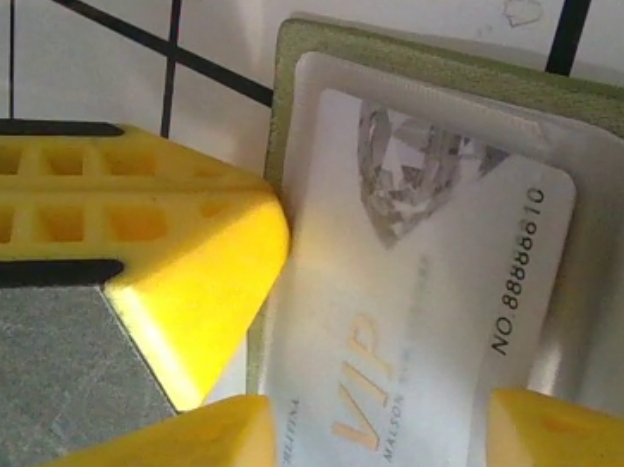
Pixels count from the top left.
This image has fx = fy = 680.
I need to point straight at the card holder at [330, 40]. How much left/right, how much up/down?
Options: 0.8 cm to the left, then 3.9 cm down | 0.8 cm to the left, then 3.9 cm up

0.8 cm to the left, then 3.9 cm up

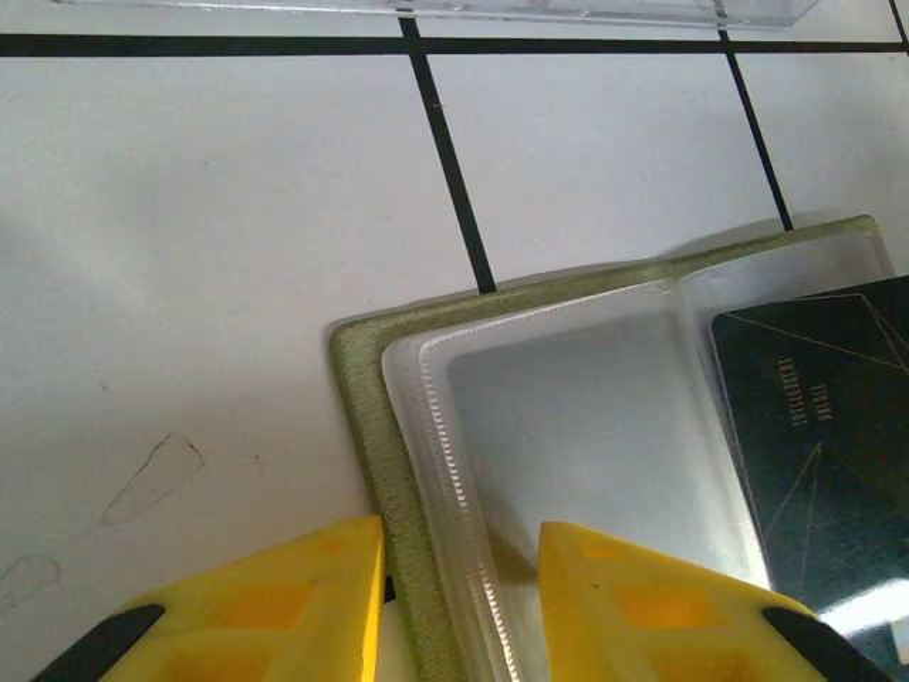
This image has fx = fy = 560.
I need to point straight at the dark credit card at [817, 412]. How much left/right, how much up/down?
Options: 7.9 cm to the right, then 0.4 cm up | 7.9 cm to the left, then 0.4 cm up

7.9 cm to the right, then 0.4 cm up

